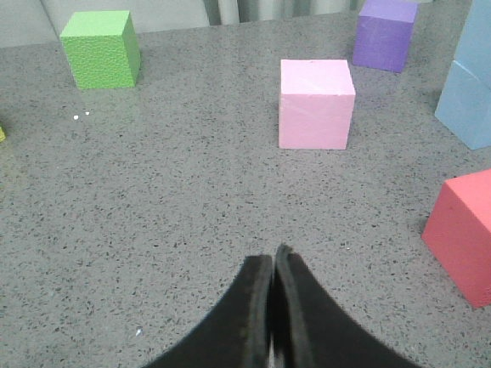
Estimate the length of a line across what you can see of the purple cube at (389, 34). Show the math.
Physical span ≈ 5.9 cm
Endpoints: (356, 28), (410, 38)
Span in pixels = sqrt((410 - 356)^2 + (38 - 28)^2) = 55 px
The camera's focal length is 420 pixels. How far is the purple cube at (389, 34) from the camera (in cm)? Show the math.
Depth = focal length * physical span / span in pixels = 420 * 5.9 / 55 = 45.1 cm
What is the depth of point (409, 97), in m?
0.452
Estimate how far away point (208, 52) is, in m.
0.523
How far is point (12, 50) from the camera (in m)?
0.520
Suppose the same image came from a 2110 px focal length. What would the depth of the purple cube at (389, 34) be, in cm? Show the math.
Depth = focal length * physical span / span in pixels = 2110 * 5.9 / 55 = 226.3 cm
